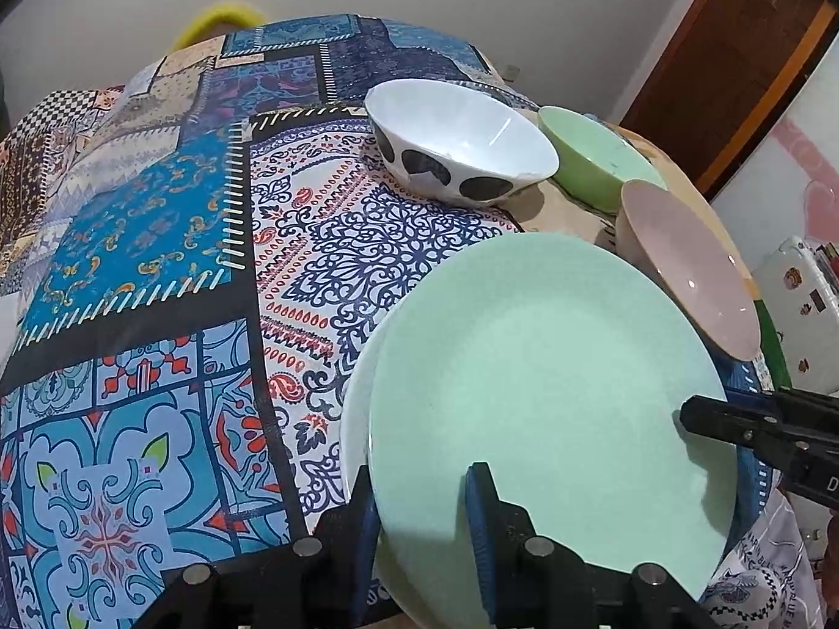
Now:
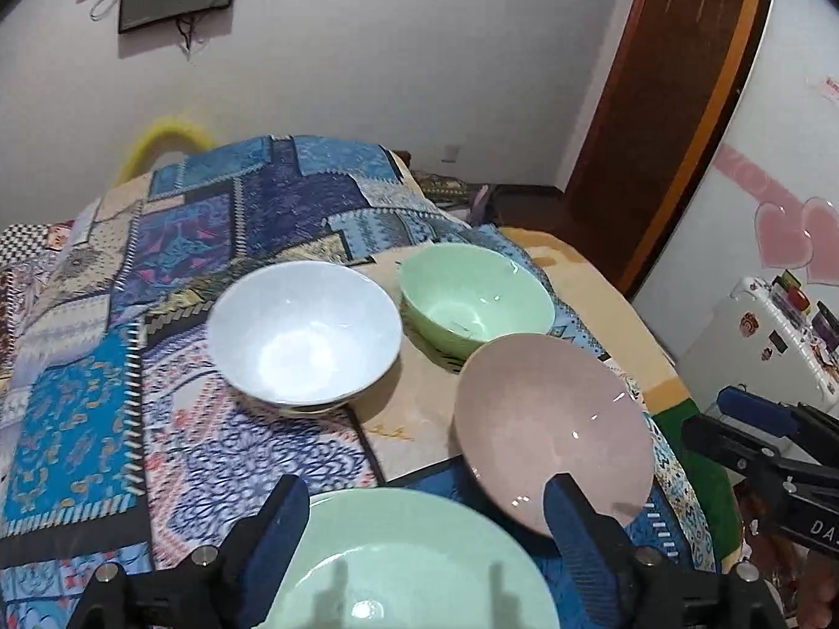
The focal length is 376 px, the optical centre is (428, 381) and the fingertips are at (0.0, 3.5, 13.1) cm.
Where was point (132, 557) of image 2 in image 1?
[221, 339]
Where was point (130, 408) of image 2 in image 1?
[231, 190]
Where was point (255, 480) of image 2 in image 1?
[416, 247]
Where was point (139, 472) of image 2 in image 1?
[240, 247]
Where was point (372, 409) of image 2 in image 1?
[525, 214]
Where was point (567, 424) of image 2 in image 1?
[685, 273]
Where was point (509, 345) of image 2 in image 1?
[645, 190]
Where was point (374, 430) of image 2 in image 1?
[533, 230]
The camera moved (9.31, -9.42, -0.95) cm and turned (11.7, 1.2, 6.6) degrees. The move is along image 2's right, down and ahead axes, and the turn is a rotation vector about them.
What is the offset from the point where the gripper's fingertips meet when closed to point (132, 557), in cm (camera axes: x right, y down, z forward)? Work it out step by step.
In image 1: (221, 339)
Lens distortion: too large to triangulate
Depth by eye ~ 17.3 cm
Right of the camera ~ -19.9 cm
Down from the camera ~ 11.9 cm
Offset = (right, down, depth) - fingertips = (-19.9, 11.9, 17.3) - (0.0, 3.5, 13.1) = (-19.9, 8.4, 4.2) cm
If I closed now, would that point be between the fingertips? no
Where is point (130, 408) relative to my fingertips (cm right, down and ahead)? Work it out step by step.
In image 1: (231, 190)
Lens distortion: too large to triangulate
Depth by eye ~ 23.9 cm
Right of the camera ~ -24.7 cm
Down from the camera ~ 2.2 cm
Offset = (right, down, depth) - fingertips = (-24.7, 2.2, 23.9) - (0.0, 3.5, 13.1) = (-24.7, -1.3, 10.8) cm
If I closed now, would that point be between the fingertips? no
